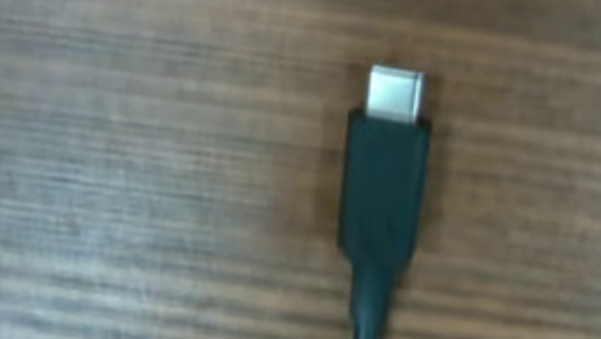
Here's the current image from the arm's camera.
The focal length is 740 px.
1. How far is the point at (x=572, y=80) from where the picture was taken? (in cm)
From where the picture was taken, the point at (x=572, y=80) is about 10.5cm away.
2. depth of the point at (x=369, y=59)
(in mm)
The point at (x=369, y=59) is at a depth of 109mm.
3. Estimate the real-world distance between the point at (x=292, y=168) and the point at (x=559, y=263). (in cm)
The point at (x=292, y=168) and the point at (x=559, y=263) sit about 4.6cm from each other.
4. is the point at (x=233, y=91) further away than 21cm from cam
No
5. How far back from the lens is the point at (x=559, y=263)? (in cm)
The depth of the point at (x=559, y=263) is 11.6cm.
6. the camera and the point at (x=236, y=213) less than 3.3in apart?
No
